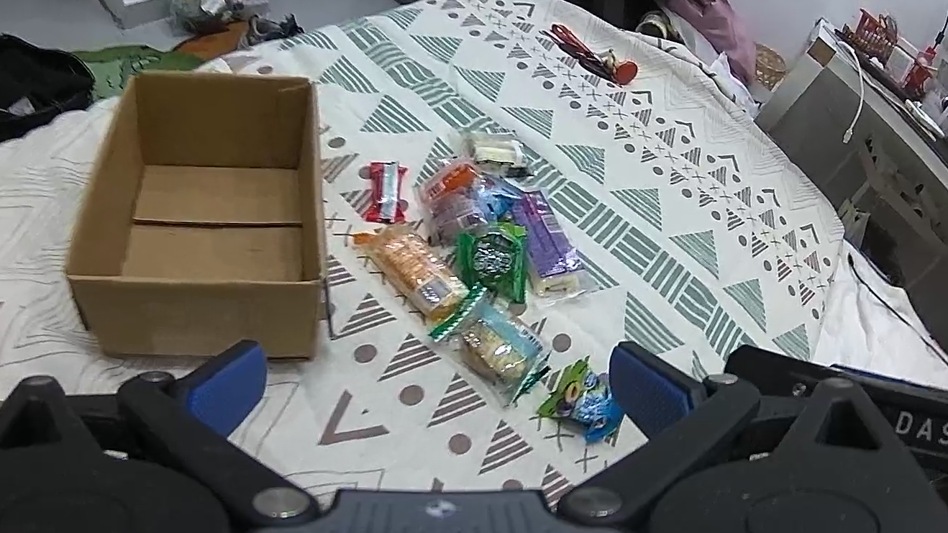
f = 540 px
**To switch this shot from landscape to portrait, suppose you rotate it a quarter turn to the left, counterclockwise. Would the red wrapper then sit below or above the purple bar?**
below

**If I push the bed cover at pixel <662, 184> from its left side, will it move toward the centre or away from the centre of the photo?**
away from the centre

